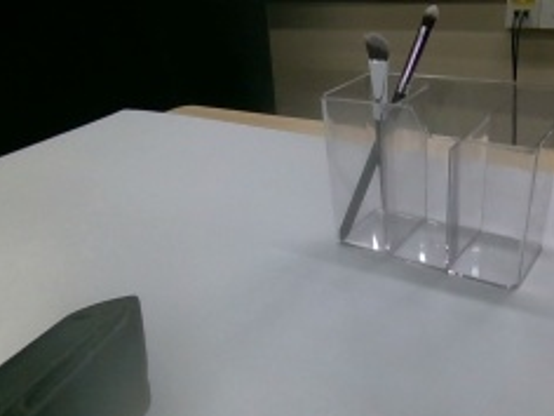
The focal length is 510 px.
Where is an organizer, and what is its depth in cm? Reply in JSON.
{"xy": [447, 160], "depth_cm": 27.2}
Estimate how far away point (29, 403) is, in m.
0.062
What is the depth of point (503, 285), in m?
0.295
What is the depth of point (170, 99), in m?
1.272
